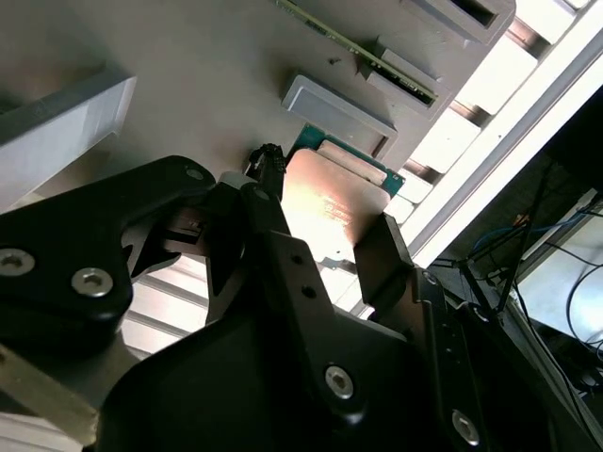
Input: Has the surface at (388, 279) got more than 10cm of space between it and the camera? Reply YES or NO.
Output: YES
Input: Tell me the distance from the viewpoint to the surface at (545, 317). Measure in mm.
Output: 1288mm
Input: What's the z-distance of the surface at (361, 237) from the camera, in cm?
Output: 16.0cm
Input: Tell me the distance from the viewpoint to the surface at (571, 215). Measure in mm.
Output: 928mm
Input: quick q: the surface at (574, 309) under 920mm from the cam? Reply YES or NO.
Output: NO
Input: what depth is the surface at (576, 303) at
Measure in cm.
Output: 124.8cm
